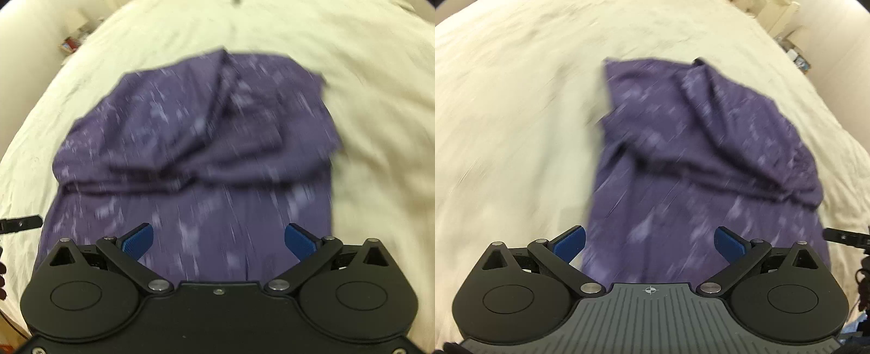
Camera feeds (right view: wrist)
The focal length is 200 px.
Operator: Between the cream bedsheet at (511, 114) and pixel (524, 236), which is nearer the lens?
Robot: pixel (524, 236)
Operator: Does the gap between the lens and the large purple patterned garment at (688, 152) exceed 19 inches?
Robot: no
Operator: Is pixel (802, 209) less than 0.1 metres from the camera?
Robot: no
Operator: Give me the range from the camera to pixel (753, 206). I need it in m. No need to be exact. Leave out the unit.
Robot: 0.21
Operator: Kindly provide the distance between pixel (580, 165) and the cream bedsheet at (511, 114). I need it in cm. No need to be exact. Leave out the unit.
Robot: 9
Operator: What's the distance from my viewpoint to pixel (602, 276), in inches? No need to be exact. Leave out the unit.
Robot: 5
